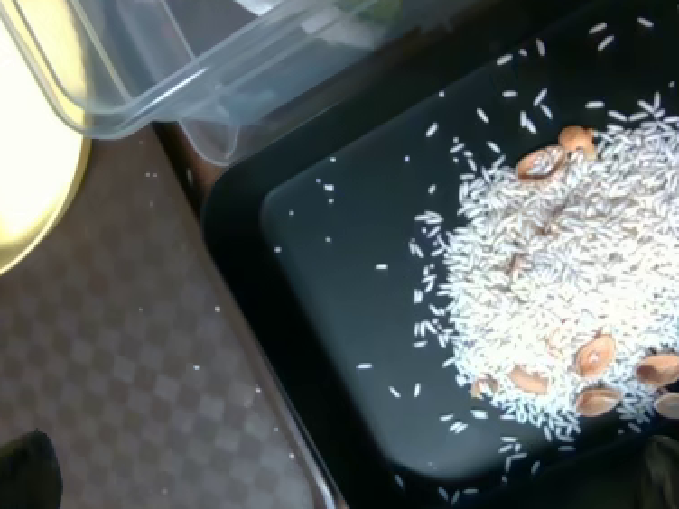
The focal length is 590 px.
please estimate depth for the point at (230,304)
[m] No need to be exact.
Depth: 0.28 m.
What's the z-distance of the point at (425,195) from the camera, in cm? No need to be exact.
Somewhere near 25 cm.
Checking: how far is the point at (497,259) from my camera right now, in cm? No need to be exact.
About 25 cm from the camera.
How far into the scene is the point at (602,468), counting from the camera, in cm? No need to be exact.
24 cm from the camera.
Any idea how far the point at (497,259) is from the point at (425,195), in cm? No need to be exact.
roughly 4 cm
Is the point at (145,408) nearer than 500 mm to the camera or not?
Yes
